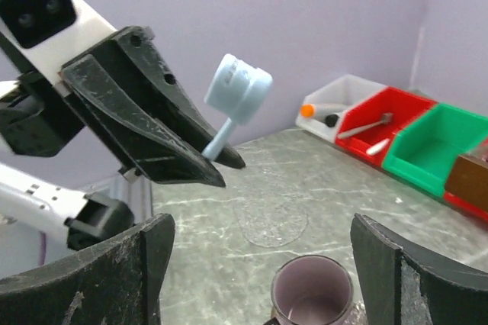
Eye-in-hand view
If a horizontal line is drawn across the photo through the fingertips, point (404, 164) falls above it.
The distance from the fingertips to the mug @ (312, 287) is 30.2cm.
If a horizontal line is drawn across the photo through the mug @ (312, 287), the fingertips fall above it.
